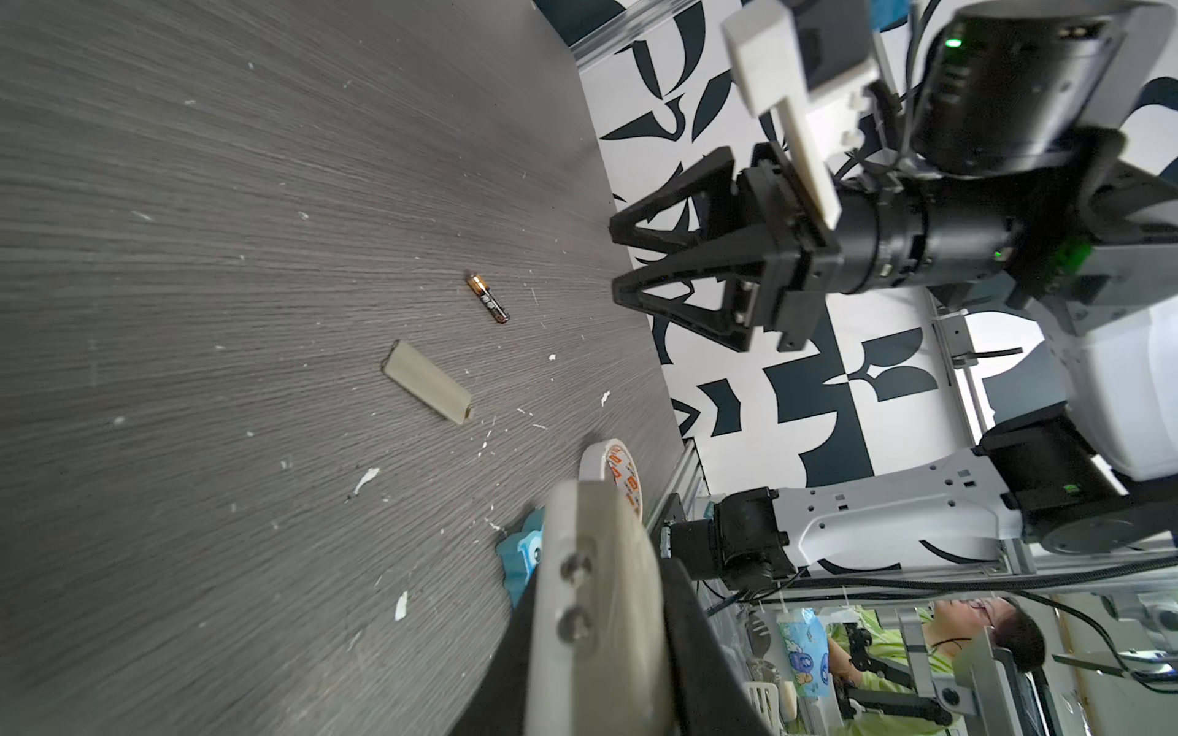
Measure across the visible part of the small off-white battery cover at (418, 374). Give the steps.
Physical span: about 6.2 cm
Opposite edges: (389, 354), (470, 411)
Span in the image = sqrt((470 - 389)^2 + (411 - 354)^2) = 99 px
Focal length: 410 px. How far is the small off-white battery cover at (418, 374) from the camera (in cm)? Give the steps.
Depth = focal length * physical span / span in the image = 410 * 6.2 / 99 = 25.7 cm
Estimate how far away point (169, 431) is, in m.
0.142
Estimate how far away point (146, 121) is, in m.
0.158
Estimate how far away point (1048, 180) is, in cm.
19.5
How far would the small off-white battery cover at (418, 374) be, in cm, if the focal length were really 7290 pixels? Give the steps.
Depth = focal length * physical span / span in the image = 7290 * 6.2 / 99 = 456.5 cm
